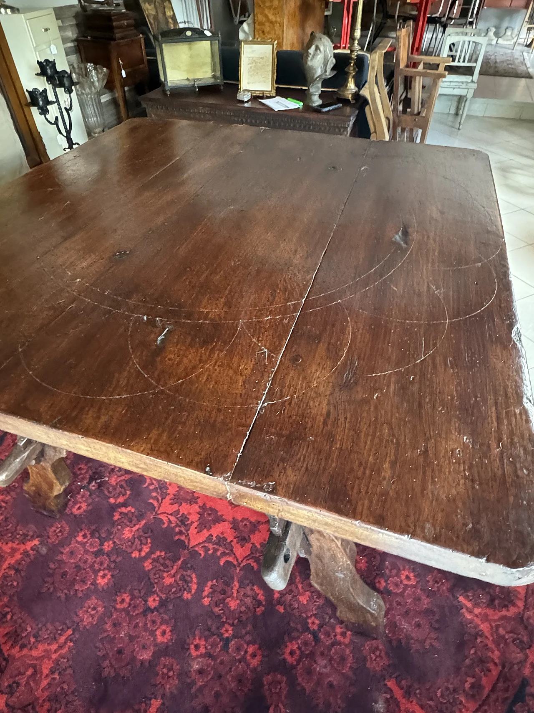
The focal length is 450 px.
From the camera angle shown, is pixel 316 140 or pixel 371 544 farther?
pixel 316 140

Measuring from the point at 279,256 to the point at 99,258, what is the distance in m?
0.44

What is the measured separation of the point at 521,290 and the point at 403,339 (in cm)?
189

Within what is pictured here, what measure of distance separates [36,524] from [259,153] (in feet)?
4.81

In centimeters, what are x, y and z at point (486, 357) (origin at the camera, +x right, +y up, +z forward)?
(40, 0, 82)

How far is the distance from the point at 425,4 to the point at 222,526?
5783 mm

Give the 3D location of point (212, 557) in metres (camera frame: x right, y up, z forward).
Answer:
(-0.16, -0.60, 1.34)

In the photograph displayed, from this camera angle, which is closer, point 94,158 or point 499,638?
point 499,638

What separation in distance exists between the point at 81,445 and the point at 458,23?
9252 mm

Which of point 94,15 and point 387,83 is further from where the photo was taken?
point 387,83

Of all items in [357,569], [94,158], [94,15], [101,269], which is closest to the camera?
[101,269]

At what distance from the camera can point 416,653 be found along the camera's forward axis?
1.13 meters

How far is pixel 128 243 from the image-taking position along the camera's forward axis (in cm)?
115

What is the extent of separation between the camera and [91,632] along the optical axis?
1.18 m

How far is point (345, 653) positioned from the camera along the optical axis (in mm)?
1136

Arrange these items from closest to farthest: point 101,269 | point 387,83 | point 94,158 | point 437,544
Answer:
point 437,544
point 101,269
point 94,158
point 387,83

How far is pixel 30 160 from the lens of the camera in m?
2.67

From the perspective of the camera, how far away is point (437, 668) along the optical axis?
111cm

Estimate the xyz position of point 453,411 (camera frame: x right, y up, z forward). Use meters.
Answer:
(0.30, -0.09, 0.73)

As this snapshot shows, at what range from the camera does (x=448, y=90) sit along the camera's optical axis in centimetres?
470

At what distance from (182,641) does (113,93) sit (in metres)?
3.47

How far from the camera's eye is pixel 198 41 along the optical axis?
9.31ft

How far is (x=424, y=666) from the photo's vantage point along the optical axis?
1112 mm
